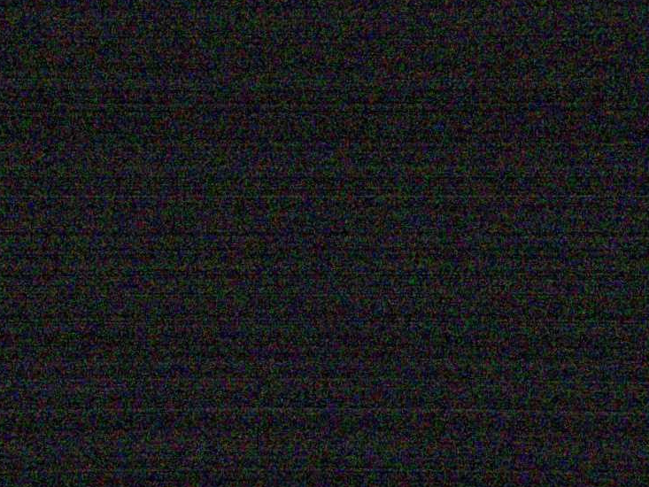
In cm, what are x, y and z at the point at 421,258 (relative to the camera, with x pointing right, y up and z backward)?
(161, -23, -1492)

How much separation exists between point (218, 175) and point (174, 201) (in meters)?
1.37

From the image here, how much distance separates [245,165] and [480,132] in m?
6.18

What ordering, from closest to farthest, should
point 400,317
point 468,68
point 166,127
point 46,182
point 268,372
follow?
1. point 268,372
2. point 400,317
3. point 468,68
4. point 166,127
5. point 46,182

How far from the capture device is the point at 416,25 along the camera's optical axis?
22541 mm

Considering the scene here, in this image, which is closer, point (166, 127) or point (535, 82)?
point (535, 82)

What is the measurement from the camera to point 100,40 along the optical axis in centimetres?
2853

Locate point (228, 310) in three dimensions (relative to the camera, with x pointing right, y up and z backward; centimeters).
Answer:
(-156, -103, -1401)

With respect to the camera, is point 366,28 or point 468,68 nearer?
point 468,68

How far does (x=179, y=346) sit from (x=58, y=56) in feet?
74.2

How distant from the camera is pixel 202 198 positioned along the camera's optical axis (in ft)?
69.1

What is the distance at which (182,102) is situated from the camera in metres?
23.3

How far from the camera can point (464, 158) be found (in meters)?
17.3

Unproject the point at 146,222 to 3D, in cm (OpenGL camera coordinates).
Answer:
(-451, 51, -2168)

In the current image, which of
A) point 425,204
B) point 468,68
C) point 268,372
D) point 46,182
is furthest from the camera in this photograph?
point 46,182

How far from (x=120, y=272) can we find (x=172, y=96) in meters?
7.96

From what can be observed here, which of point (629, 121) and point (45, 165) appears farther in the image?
point (45, 165)

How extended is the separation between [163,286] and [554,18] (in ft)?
37.3

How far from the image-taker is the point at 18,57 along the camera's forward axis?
30.5 meters

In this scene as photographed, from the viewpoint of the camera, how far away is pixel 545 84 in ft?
62.0

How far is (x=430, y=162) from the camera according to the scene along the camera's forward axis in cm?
1781

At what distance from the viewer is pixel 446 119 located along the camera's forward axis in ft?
58.6

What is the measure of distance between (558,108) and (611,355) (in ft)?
31.8
